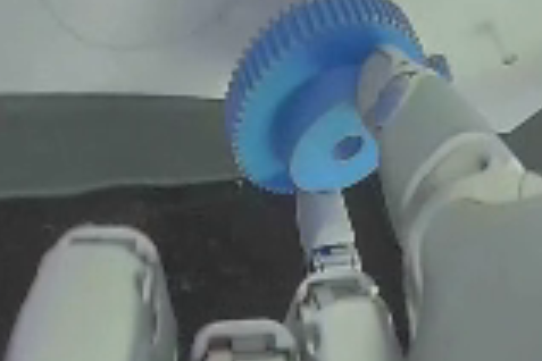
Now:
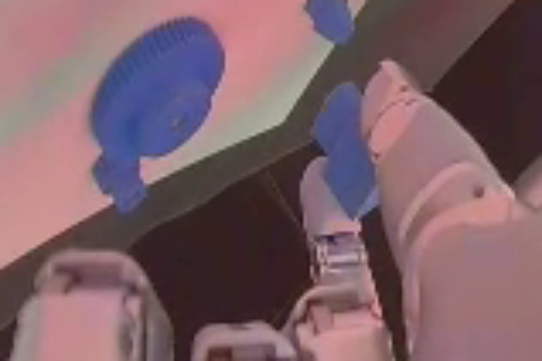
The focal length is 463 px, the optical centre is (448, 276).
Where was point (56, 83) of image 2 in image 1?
out of view
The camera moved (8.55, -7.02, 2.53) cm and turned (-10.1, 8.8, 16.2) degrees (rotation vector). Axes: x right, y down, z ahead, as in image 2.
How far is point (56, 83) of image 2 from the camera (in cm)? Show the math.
Same point in image 1: out of view, so can't triangulate
Estimated depth ≈ 12.0 cm
